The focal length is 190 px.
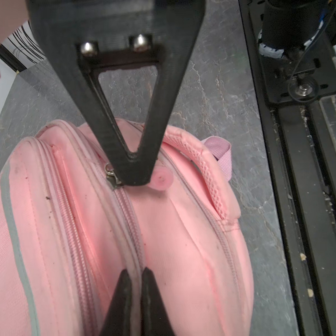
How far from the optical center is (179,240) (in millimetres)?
114

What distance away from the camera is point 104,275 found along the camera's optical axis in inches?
3.67

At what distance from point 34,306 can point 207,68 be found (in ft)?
1.19

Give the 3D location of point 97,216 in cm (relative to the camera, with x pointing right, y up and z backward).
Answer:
(-4.1, -2.6, -10.3)

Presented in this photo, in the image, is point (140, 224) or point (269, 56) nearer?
point (140, 224)

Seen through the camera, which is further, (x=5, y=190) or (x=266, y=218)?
(x=266, y=218)

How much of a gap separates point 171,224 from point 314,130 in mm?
225

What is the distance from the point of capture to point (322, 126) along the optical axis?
0.816 ft

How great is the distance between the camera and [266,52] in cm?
29.3

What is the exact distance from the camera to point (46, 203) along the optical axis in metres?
0.11

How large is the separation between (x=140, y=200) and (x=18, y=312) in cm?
9.9

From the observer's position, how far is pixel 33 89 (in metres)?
0.52

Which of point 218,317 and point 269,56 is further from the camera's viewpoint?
point 269,56

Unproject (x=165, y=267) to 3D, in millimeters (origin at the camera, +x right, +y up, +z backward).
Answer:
(-2, -53, -107)

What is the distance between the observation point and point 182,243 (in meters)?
0.11

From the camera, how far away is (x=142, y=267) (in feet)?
0.32

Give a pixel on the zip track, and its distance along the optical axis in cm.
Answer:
(125, 221), 10.5 cm

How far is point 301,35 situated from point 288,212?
8.01 inches
